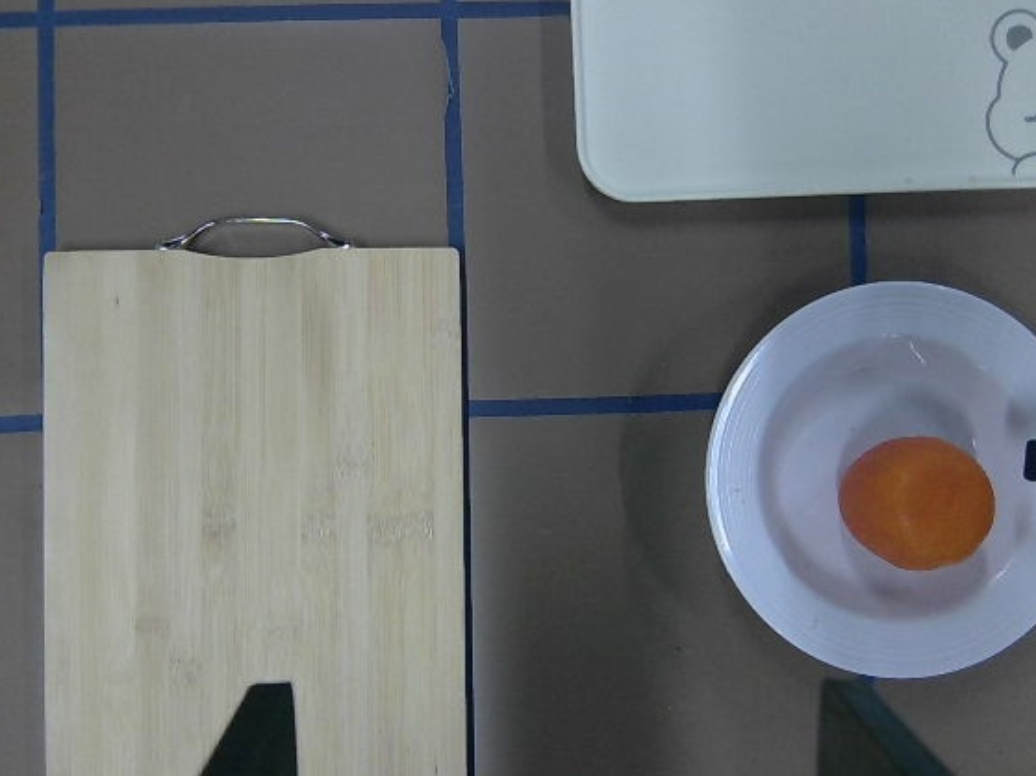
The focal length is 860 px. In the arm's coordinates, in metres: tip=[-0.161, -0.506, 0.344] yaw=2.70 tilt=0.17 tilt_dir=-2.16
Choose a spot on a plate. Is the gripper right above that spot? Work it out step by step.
Plate: pixel (888, 360)
Where the gripper would land: (495, 525)
Offset right in the picture: about 0.230 m
Offset up in the picture: about 0.093 m
Picture right, in the arm's axes = (cos(yaw), sin(yaw)) = (cos(2.70), sin(2.70)) = (-0.904, 0.427)
Picture up, in the arm's axes = (-sin(yaw), cos(yaw)) = (-0.427, -0.904)
Move = offset right * picture right + offset up * picture up = 0.230 * (-0.904, 0.427) + 0.093 * (-0.427, -0.904) = (-0.248, 0.014) m
Goal = tip + move = (-0.161, -0.506) + (-0.248, 0.014) = (-0.409, -0.492) m
Length of the move = sqrt((-0.248)^2 + 0.014^2) = 0.248 m
Lined up (within 0.02 m)? 0.248 >= 0.02, so no
